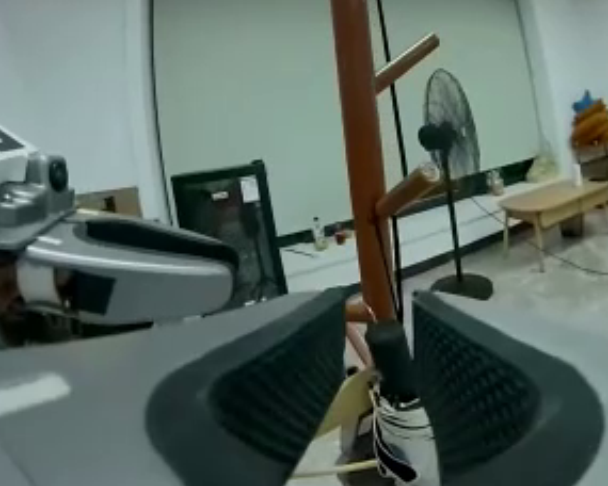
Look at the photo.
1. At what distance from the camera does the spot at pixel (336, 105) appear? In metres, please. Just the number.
2.079
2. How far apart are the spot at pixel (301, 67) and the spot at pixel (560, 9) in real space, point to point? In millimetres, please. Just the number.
2831
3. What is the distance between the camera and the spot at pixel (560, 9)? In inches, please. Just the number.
79.0
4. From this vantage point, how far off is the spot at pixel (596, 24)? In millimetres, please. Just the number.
1967
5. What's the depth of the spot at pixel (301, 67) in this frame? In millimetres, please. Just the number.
1968
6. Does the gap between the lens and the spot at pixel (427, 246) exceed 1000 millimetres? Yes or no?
yes
